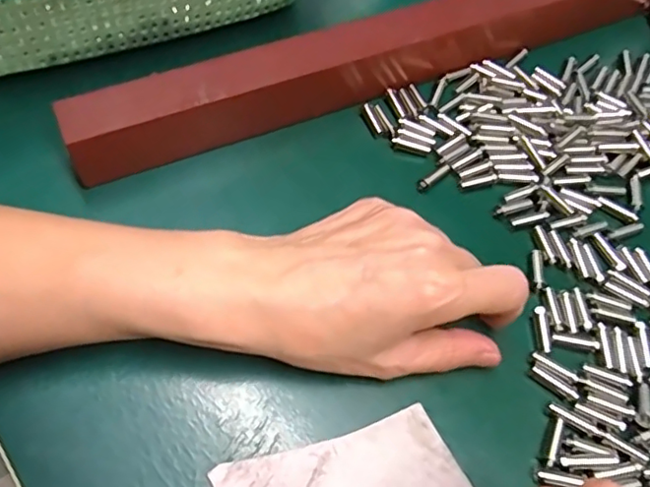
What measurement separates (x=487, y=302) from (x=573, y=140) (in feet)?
0.470

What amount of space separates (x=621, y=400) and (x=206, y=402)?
0.176 meters

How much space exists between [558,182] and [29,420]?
275 mm

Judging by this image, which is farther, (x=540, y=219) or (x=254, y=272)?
(x=540, y=219)

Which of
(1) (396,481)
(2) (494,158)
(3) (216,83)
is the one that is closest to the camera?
(1) (396,481)

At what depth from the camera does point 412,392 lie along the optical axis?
0.253 metres

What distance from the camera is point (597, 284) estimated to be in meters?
0.286

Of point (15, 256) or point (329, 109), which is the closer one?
point (15, 256)

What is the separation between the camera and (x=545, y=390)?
0.261 meters

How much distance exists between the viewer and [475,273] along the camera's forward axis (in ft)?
0.744

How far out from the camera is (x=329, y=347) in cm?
22.7

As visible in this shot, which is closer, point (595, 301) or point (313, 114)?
point (595, 301)

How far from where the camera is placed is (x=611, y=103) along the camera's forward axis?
0.340 metres

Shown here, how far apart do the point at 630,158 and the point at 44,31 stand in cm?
31.4

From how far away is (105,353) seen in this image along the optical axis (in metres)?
0.245

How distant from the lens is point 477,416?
25.5 cm

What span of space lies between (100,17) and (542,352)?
265 mm

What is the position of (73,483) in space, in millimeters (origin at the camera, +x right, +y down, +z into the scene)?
(-97, 92, 222)

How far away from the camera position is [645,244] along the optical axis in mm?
300

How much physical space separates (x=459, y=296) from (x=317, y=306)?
5.3 cm

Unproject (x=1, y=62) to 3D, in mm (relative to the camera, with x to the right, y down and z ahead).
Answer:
(-166, -93, 285)

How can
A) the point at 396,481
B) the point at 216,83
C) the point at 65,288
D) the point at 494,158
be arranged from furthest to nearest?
1. the point at 494,158
2. the point at 216,83
3. the point at 396,481
4. the point at 65,288

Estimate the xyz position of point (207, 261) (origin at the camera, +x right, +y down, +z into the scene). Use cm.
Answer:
(-4.6, 0.7, 22.6)
